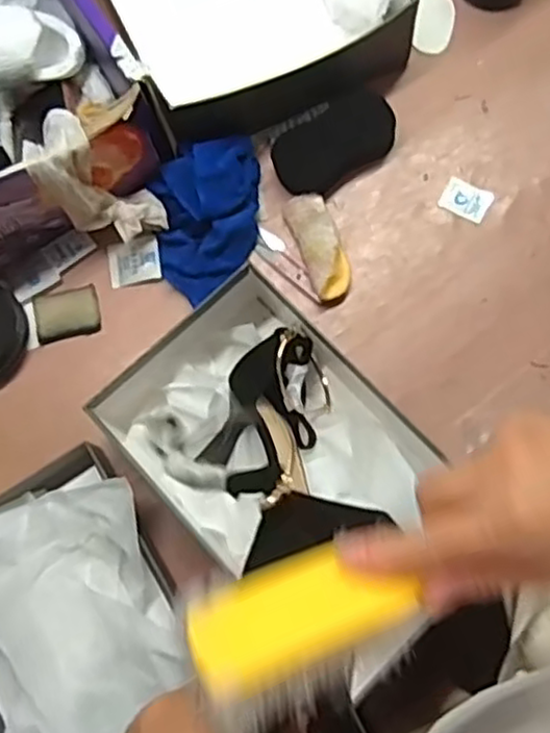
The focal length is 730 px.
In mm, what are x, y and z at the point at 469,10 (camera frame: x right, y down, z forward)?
(209, -382, 743)

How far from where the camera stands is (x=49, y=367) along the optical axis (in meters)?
0.683

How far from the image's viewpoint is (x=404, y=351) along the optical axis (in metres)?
0.670

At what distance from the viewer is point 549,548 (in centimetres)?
30.1

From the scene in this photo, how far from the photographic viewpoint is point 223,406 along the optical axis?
630 mm

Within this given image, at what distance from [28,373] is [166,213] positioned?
19.2 centimetres

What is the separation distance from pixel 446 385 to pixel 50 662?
0.395 metres

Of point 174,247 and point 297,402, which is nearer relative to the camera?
point 297,402

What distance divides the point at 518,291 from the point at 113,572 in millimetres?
436

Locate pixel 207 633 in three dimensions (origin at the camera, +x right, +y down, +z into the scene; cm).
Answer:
(-2.7, 10.8, 31.1)

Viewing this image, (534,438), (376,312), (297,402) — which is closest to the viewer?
(534,438)

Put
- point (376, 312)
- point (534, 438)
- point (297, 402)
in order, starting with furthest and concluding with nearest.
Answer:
point (376, 312)
point (297, 402)
point (534, 438)

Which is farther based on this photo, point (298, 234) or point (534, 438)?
point (298, 234)

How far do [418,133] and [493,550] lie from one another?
0.520 m

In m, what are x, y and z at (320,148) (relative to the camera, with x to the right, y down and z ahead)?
(0.045, -0.213, 0.694)

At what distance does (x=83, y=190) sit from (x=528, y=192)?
0.421 m

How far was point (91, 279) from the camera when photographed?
2.309ft

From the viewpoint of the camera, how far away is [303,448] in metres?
0.630

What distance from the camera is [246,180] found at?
26.62 inches

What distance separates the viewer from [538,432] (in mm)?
331

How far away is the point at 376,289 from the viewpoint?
685 millimetres

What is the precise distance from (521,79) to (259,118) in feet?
0.903
